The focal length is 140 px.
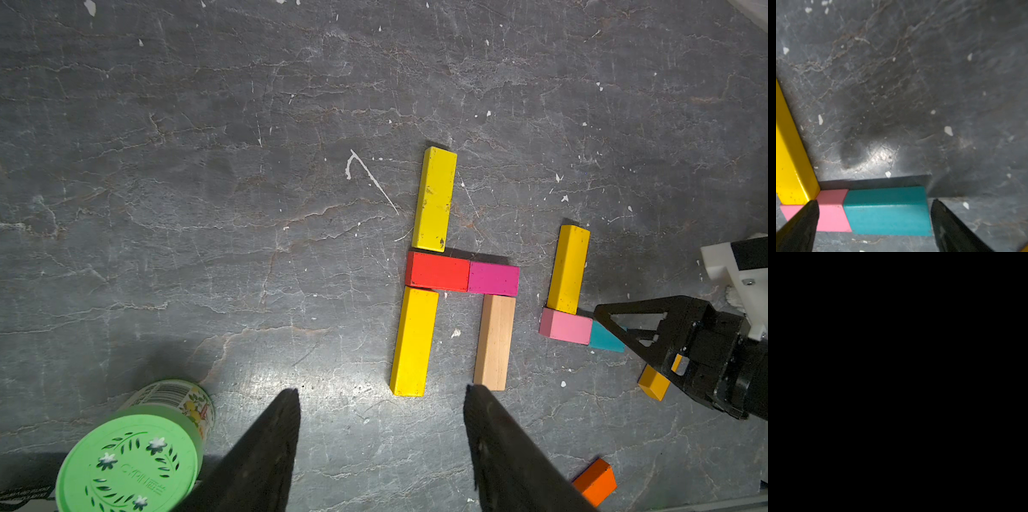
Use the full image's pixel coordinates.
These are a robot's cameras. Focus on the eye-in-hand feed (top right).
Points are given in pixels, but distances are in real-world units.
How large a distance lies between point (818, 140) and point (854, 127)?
3.2 centimetres

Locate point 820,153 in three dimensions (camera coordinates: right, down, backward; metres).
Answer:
(-0.064, 0.020, -0.101)

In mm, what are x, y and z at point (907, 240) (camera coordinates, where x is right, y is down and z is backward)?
(4, 95, -128)

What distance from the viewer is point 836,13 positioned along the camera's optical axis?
0.231 feet

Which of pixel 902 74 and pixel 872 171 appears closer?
pixel 902 74

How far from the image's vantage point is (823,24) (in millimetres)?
72

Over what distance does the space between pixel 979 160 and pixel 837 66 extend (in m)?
0.10

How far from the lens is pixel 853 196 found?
0.10 m

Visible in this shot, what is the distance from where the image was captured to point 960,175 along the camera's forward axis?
4.03 inches

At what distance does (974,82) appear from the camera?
0.08 metres

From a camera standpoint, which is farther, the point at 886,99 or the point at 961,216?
the point at 961,216

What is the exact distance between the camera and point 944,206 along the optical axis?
88mm

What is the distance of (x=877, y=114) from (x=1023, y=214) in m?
0.12

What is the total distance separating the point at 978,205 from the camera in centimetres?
11.0

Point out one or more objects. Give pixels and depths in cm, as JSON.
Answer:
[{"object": "teal block", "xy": [887, 211], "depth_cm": 9.7}, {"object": "pink block", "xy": [833, 217], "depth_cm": 10.4}]

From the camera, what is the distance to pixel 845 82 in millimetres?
83

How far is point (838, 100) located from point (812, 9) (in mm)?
48
